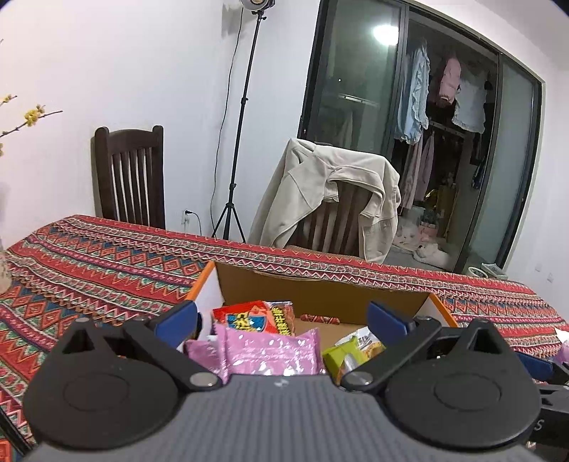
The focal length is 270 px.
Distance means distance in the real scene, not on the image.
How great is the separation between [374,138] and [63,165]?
190.8cm

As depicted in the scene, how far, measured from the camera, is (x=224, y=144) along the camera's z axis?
5.240 ft

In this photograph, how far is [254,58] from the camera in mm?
1426

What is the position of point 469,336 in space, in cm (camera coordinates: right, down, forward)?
(6.7, 3.6, 7.3)

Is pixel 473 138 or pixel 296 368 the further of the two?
pixel 473 138

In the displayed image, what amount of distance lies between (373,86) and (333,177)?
1.178 m

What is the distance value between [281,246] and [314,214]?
19.7 centimetres

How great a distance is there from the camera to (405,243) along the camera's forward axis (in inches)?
113.09

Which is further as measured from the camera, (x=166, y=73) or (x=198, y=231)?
(x=198, y=231)

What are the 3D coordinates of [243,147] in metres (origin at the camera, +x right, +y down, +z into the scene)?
(-0.250, -0.578, 1.646)

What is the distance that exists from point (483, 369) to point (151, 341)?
10.1 cm

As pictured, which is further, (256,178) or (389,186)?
(256,178)

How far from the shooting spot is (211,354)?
0.228 metres

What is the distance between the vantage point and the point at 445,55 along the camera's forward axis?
1848 millimetres

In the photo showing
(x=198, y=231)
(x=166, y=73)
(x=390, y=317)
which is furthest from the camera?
(x=198, y=231)

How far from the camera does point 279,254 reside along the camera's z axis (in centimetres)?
55.3

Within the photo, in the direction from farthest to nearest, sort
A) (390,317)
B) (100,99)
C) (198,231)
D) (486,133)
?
1. (486,133)
2. (198,231)
3. (100,99)
4. (390,317)

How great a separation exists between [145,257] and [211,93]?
1.255m

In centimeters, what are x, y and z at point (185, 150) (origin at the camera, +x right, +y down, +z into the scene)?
(-49.0, -43.9, 124.0)

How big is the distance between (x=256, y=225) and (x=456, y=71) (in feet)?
8.198

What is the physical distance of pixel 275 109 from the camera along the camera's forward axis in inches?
63.38

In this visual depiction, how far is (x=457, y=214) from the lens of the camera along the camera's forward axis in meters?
3.147

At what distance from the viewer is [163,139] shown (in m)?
1.010
